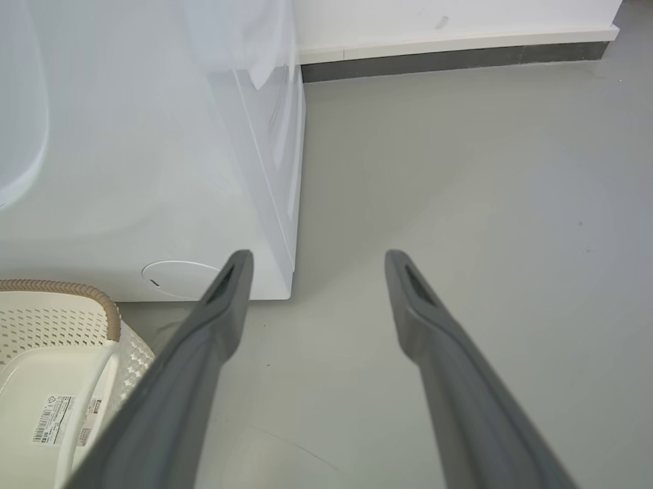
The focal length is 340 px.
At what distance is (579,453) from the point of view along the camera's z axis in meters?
0.354

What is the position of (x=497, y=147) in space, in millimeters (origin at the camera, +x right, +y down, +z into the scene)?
(312, -179, 619)

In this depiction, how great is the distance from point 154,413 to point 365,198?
1.765 feet

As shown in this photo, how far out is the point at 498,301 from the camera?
45.5 cm

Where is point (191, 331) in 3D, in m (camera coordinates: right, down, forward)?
(-0.032, 0.021, 0.079)

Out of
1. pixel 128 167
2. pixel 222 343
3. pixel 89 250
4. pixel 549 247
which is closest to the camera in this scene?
pixel 222 343

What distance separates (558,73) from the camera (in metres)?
0.729

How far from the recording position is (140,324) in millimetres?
469

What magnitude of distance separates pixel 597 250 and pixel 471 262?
180 mm

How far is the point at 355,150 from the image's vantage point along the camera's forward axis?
65.0 centimetres

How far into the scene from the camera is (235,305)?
0.296 feet

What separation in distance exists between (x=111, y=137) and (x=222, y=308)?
20.2 centimetres

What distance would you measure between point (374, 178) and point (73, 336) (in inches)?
20.35

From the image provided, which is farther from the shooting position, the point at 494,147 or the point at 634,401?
the point at 494,147

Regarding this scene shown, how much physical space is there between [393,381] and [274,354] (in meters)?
0.154

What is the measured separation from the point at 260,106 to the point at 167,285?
9.62 inches

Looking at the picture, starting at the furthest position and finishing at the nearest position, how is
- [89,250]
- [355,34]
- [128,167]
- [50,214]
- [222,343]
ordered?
[355,34] > [89,250] > [50,214] > [128,167] > [222,343]

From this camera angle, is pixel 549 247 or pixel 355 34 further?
pixel 355 34

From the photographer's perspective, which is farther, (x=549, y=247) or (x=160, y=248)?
(x=549, y=247)

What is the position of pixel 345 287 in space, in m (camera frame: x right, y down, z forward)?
(0.026, 0.061, 0.486)

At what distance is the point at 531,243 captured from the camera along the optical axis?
0.500m

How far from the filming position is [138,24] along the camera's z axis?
0.535 feet

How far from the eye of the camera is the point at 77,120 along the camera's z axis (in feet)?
0.684
